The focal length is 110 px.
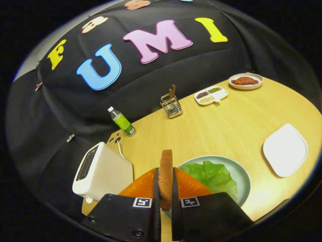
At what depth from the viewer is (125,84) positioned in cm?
62.9

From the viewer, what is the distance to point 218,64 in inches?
21.96

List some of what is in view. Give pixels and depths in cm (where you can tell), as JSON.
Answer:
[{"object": "wire utensil holder", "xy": [171, 105]}, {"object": "green-labelled plastic bottle", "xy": [121, 121], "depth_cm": 55.9}, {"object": "light wooden table", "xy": [217, 128], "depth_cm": 33.7}, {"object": "pale green round plate", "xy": [241, 175], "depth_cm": 15.9}, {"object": "ruffled bright green lettuce leaf", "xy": [214, 175]}, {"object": "white two-slot toaster", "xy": [100, 173], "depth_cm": 19.1}]

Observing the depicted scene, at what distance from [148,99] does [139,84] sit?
0.129m

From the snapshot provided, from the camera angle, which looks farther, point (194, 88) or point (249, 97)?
point (194, 88)

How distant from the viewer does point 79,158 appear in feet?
2.175

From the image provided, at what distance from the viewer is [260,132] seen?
22.4cm

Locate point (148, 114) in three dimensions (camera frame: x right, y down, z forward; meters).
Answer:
(-0.090, -0.049, 0.757)

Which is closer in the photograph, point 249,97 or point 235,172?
point 235,172

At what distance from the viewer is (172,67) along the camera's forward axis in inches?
22.82

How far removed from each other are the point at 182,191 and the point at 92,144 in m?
1.009

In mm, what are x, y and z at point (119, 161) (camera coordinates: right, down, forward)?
(-123, 135, 289)

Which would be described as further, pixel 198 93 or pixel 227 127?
pixel 198 93

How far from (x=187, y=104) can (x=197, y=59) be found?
33.8 centimetres

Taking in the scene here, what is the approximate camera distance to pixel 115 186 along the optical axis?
20.4cm

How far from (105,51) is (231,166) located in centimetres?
85.6

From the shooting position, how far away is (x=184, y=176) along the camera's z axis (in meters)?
0.112

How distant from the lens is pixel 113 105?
70.7 centimetres
